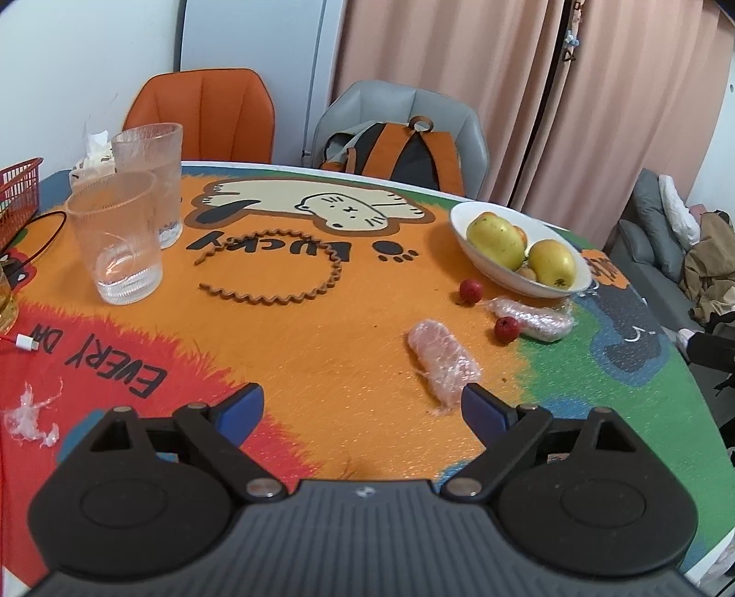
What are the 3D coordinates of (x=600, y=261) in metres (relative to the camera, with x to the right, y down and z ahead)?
(0.445, -0.083, 0.526)

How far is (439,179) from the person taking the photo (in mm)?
776

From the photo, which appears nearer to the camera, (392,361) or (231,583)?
(231,583)

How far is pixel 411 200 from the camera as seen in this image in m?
0.528

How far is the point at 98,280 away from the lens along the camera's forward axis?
232mm

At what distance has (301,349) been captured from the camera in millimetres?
260

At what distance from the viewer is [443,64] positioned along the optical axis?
1.236 metres

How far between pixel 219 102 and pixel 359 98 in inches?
17.47

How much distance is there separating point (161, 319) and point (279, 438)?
0.148 meters

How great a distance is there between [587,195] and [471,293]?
1.850 m

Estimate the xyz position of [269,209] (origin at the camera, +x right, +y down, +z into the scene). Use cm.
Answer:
(-12.3, -12.6, 42.4)

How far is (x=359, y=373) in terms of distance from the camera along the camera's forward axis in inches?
9.96

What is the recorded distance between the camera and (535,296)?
0.373 meters

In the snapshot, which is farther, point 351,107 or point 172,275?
point 351,107

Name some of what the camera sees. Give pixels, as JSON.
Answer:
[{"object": "brown wavy ring", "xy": [276, 271]}, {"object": "red basket", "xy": [19, 193]}, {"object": "white bowl", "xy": [464, 230]}]

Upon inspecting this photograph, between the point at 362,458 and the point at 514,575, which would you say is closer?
the point at 514,575

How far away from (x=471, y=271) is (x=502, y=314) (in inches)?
3.42

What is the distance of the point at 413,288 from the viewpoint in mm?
346
